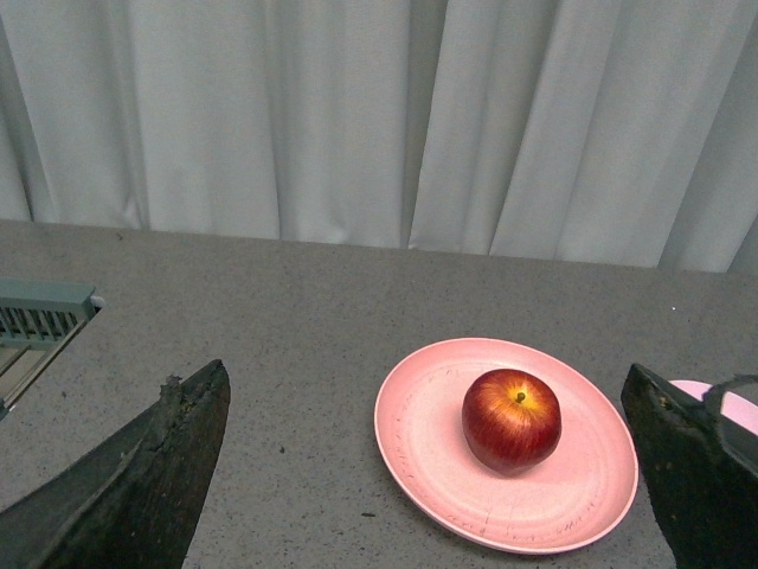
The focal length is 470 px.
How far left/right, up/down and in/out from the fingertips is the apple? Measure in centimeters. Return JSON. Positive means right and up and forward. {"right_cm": 9.5, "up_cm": -19.8, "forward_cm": 19.5}
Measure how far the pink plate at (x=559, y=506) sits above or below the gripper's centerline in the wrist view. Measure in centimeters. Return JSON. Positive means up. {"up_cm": -27.1}
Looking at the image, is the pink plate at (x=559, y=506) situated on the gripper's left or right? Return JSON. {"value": "right"}
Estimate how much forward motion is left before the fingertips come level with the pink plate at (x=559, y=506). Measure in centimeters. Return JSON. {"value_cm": 16.1}
